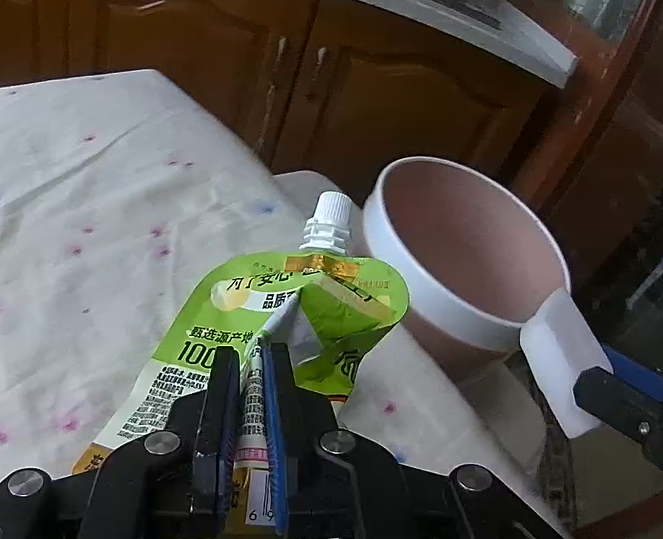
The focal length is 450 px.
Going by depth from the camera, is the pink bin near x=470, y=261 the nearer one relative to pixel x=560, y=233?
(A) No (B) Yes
(B) Yes
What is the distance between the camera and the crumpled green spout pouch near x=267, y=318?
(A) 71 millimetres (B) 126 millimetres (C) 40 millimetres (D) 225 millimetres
(B) 126 millimetres
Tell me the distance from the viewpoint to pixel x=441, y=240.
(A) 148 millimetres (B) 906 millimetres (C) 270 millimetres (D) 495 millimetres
(D) 495 millimetres
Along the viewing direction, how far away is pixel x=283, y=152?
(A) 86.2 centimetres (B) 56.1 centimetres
(A) 86.2 centimetres
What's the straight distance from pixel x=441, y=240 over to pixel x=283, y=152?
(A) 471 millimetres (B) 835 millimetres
(A) 471 millimetres
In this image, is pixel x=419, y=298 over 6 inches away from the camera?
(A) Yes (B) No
(A) Yes
